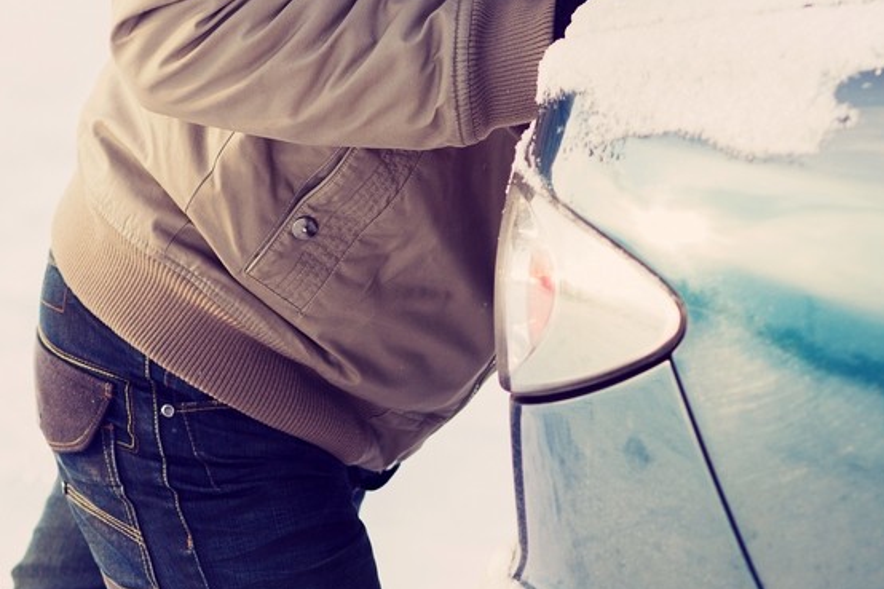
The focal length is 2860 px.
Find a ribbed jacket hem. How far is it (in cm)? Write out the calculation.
Pixel: (213, 340)
Endpoints: (55, 233), (391, 463)
Size in the image = sqrt((391 - 55)**2 + (463 - 233)**2) = 407 px
True size ~ 37.1 cm
Depth = focal length * true size / size in the image = 2860 * 37.1 / 407 = 260.7 cm
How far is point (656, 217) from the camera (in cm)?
223.6
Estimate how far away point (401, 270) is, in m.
2.558
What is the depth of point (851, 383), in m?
2.125
